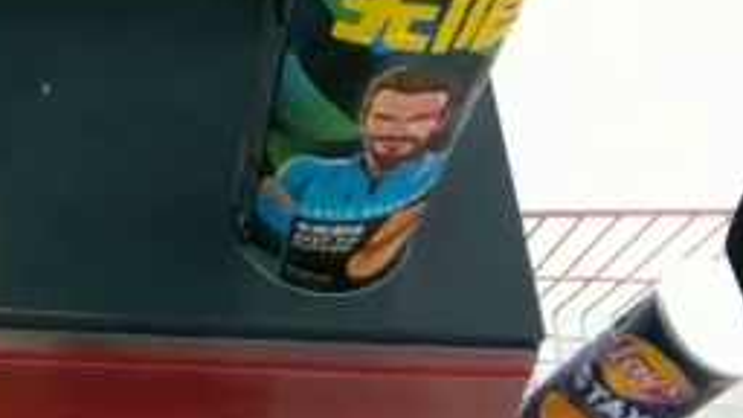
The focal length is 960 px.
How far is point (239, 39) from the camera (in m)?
0.395
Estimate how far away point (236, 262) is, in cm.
32.8
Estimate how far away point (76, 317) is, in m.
0.308
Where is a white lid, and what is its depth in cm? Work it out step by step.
Position in the image: (700, 294)
Endpoints: (685, 261), (729, 372)
Span in pixels = √((729 − 685)² + (372 − 261)²) = 119 px
Physical span ≈ 6.1 cm
Distance from the camera = focal length × physical span ÷ span in pixels = 960 × 6.1 ÷ 119 = 49.2 cm
